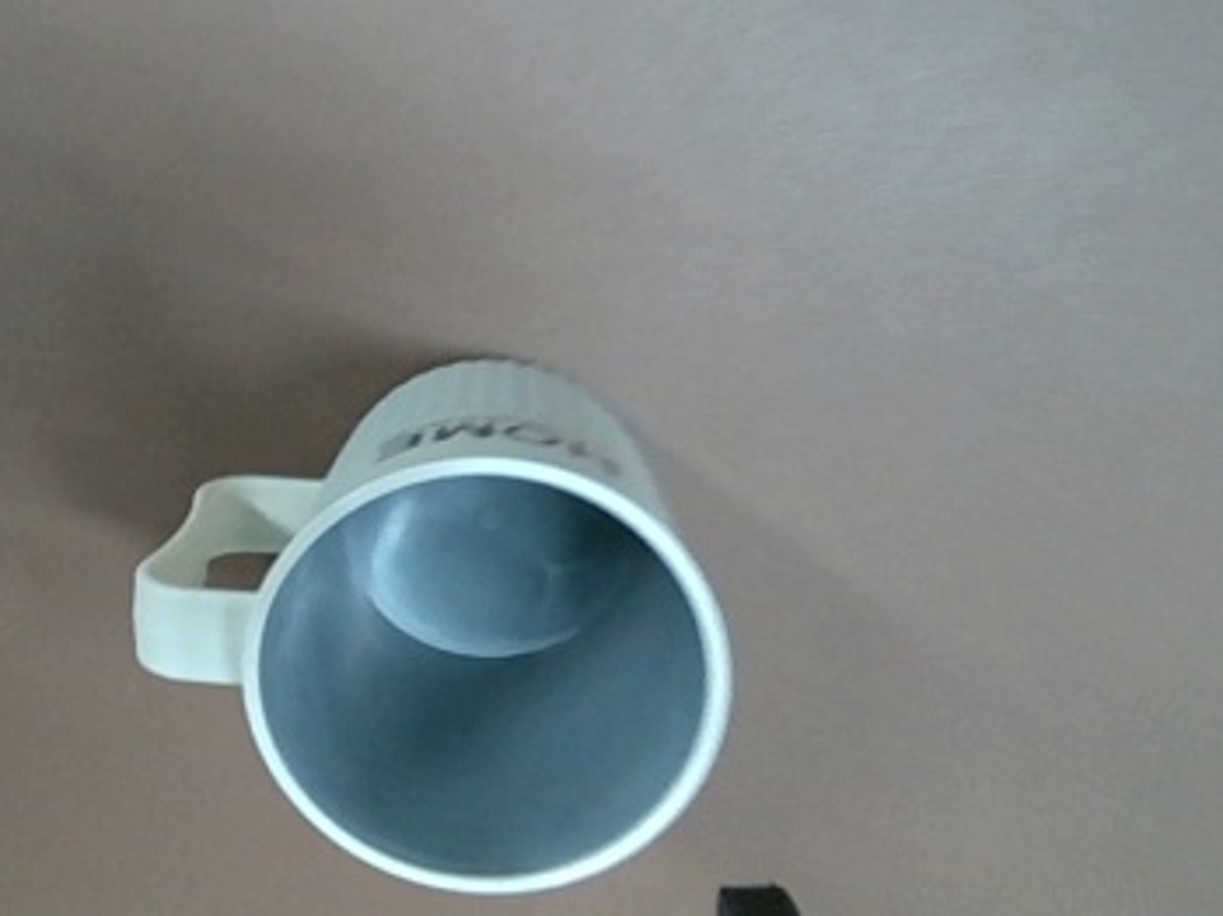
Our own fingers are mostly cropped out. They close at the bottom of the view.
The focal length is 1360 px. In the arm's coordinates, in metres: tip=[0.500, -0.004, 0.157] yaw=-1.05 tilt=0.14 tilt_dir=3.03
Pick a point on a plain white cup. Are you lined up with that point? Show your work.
Plain white cup: at (480, 655)
Going straight down, the gripper lands at: (413, 536)
Offset right in the image ≈ 0.015 m
Offset up in the image ≈ -0.028 m
Image right, in the arm's axes = (cos(yaw), sin(yaw)) = (cos(-1.05), sin(-1.05)) = (0.498, -0.867)
Image up, in the arm's axes = (-sin(yaw), cos(yaw)) = (0.867, 0.498)
Move = offset right × image right + offset up × image up = 0.015 × (0.498, -0.867) + (-0.028) × (0.867, 0.498) = (-0.017, -0.027) m
Goal = tip + move = (0.500, -0.004) + (-0.017, -0.027) = (0.483, -0.031) m
Distance to move = √((-0.017)² + (-0.027)²) = 0.032 m
Lined up (within 0.02 m)? 0.032 ≥ 0.02, so no
